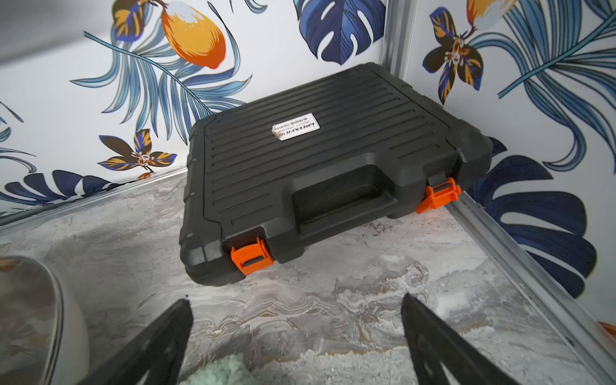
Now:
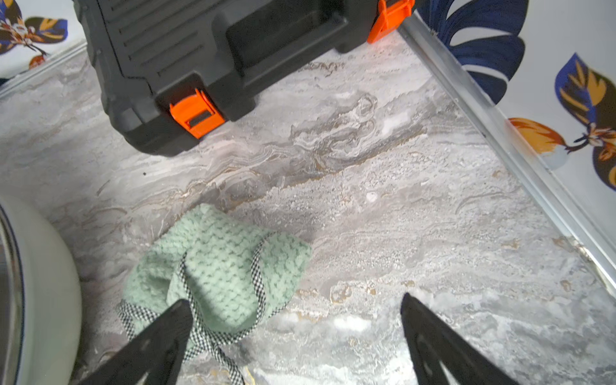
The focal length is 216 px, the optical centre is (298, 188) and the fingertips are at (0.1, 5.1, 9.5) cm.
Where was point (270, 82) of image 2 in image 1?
[322, 238]
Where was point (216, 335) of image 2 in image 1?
out of view
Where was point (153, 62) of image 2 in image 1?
[230, 210]
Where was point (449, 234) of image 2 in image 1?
out of view
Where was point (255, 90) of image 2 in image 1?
[307, 243]
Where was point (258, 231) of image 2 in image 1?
out of view
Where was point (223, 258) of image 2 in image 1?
out of view
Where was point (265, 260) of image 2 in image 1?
out of view
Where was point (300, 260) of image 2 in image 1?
out of view
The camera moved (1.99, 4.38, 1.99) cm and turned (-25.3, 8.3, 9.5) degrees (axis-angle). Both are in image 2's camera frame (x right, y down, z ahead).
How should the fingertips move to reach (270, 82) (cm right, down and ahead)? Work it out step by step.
In image 1: (322, 238)
Lens distortion: small, but non-square pixels can throw off triangulation
Depth: about 22.6 cm
Right of the camera: about -2.9 cm
Down from the camera: about -10.3 cm
From the fingertips = (right, down, depth) - fingertips = (-2.9, -10.3, 22.6) - (0.1, 5.1, 9.5) = (-3.0, -15.4, 13.1) cm
Between the fingers? no
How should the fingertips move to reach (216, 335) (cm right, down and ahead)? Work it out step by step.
In image 1: out of view, so can't triangulate
Depth: about 18.1 cm
Right of the camera: about -6.9 cm
Down from the camera: about 11.6 cm
From the fingertips = (right, down, depth) - fingertips = (-6.9, 11.6, 18.1) - (0.1, 5.1, 9.5) = (-7.0, 6.5, 8.6) cm
Between the fingers? no
